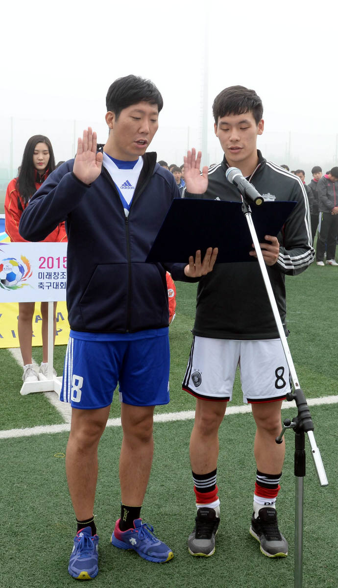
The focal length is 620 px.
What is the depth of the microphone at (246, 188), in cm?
205.7
